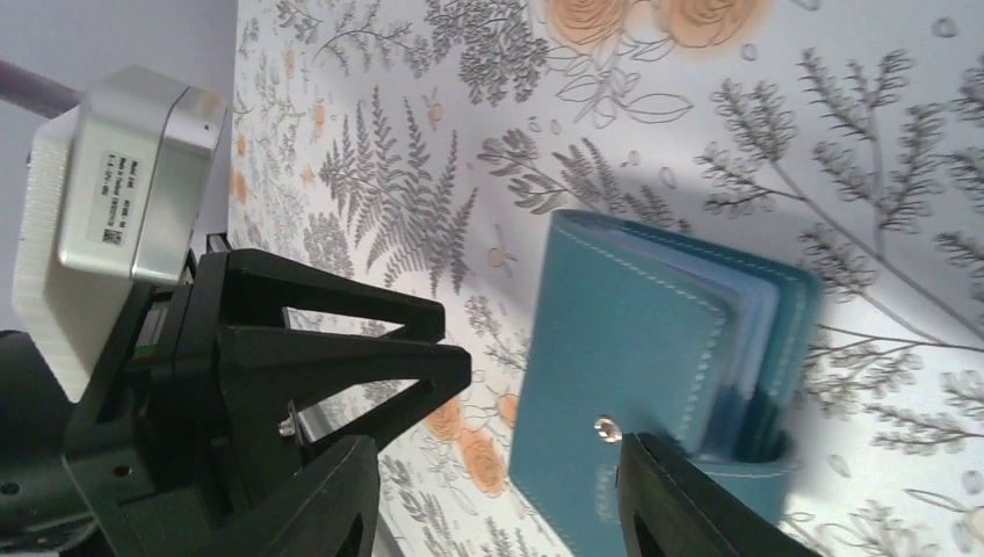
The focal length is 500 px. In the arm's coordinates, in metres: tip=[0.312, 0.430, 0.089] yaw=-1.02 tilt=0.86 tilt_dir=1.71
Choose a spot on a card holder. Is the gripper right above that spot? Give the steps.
Card holder: at (641, 333)
Going straight down, the gripper lands at: (652, 393)
Offset right in the image ≈ -0.004 m
Offset up in the image ≈ 0.016 m
Image right, in the arm's axes = (cos(yaw), sin(yaw)) = (cos(-1.02), sin(-1.02)) = (0.523, -0.852)
Image up, in the arm's axes = (-sin(yaw), cos(yaw)) = (0.852, 0.523)
Move = offset right * image right + offset up * image up = -0.004 * (0.523, -0.852) + 0.016 * (0.852, 0.523) = (0.012, 0.012) m
New position = tip + move = (0.312, 0.430) + (0.012, 0.012) = (0.324, 0.442) m
Length of the move = sqrt(0.012^2 + 0.012^2) = 0.017 m
Lined up (within 0.02 m)? 0.017 < 0.02, so yes
